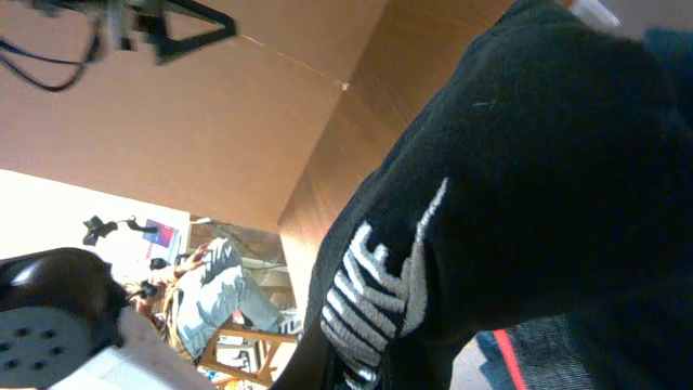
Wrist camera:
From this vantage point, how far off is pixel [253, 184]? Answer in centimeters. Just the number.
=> 82
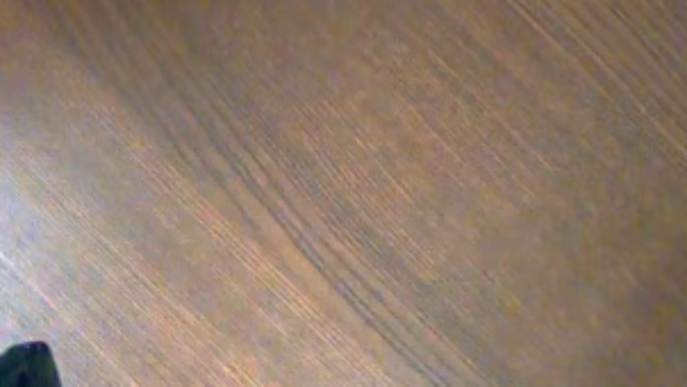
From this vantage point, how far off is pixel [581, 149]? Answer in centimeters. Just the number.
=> 36
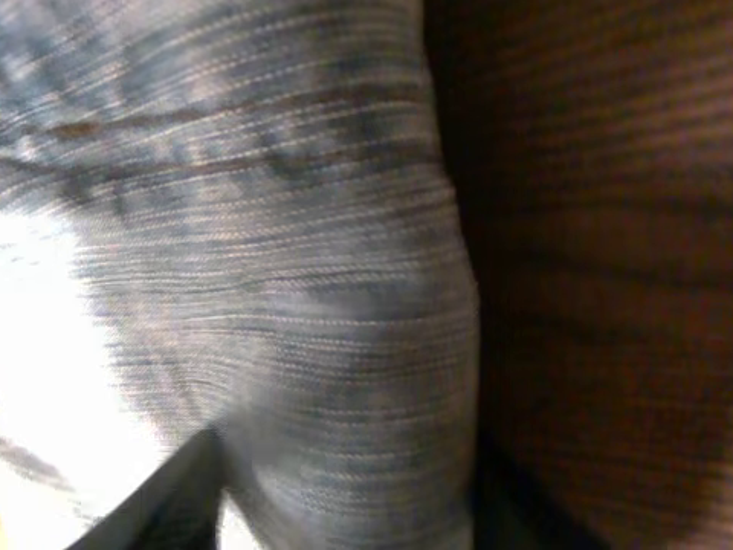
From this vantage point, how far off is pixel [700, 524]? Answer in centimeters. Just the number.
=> 8
